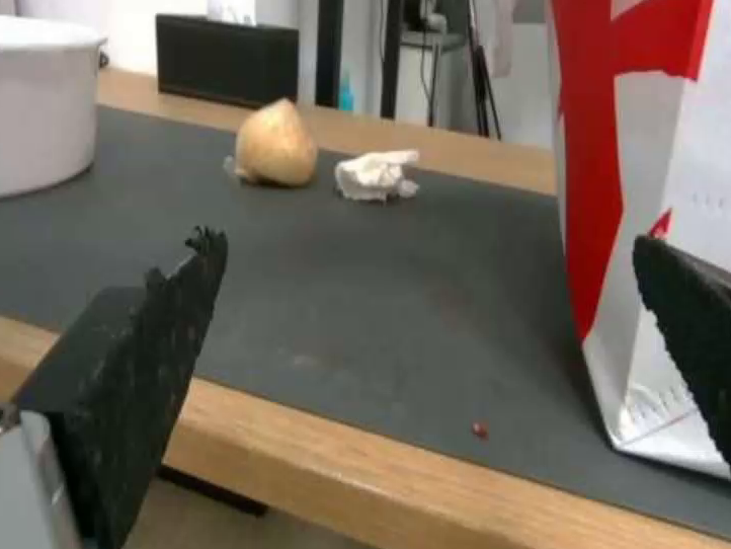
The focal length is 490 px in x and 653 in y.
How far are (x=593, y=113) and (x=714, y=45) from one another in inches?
2.22

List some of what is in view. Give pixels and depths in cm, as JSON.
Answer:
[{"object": "crumpled tissue", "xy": [375, 172], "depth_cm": 47.3}]

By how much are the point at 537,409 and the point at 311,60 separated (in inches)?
38.56

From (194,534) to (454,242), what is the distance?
1018mm

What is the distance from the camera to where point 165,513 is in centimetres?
122.5

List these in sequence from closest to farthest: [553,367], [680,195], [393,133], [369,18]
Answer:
[680,195], [553,367], [393,133], [369,18]

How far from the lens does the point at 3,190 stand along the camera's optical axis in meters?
0.403

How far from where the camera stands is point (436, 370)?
0.275 metres

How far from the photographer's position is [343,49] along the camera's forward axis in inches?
50.87

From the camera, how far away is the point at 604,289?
233 mm

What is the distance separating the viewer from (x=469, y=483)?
0.214 m

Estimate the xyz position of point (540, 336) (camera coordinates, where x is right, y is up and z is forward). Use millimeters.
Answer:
(111, -29, 310)

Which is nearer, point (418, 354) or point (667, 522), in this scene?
point (667, 522)

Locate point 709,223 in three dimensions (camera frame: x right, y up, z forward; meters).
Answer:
(0.141, 0.016, 0.193)

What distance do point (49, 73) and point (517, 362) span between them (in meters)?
0.391

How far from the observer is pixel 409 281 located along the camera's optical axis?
35.6cm

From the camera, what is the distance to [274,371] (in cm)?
26.4

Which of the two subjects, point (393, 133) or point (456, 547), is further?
point (393, 133)
